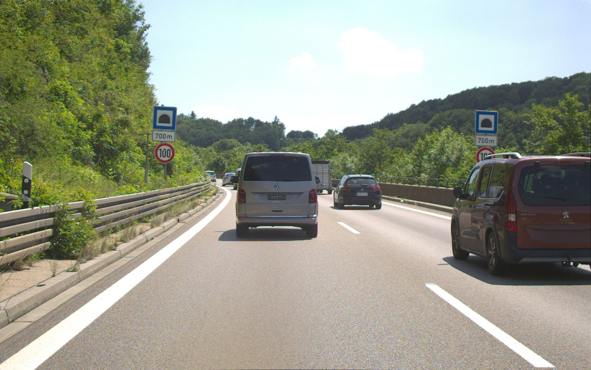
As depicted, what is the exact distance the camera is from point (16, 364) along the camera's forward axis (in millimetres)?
8167

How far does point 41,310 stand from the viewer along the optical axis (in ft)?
37.0

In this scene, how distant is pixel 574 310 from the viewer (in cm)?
1180

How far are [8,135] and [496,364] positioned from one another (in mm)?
16646

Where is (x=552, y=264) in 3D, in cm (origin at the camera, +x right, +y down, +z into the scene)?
(349, 111, 1421)

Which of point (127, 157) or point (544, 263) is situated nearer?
point (544, 263)

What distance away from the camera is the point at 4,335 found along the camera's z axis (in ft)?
31.5

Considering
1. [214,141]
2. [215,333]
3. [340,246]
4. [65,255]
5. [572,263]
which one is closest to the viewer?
[215,333]

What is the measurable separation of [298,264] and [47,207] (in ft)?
13.4

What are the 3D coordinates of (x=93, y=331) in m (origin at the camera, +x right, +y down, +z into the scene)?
(-1.88, 1.40, 9.87)

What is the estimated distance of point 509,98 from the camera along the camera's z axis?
3863 centimetres

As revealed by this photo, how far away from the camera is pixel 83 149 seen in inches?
1365

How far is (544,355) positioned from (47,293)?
5745 mm

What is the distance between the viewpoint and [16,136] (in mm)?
24376

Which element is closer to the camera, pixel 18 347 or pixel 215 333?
pixel 18 347

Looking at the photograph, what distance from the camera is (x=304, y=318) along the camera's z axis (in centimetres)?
1082

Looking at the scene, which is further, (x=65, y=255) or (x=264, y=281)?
(x=65, y=255)

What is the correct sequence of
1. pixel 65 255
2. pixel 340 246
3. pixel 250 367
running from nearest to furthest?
pixel 250 367, pixel 65 255, pixel 340 246

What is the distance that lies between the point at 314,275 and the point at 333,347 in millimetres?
6064

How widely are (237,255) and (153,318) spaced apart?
7.86 m

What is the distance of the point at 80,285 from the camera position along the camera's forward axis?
13.7 metres

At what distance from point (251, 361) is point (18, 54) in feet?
69.7

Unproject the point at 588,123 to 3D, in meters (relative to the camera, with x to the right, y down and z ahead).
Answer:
(14.10, -2.73, 50.35)
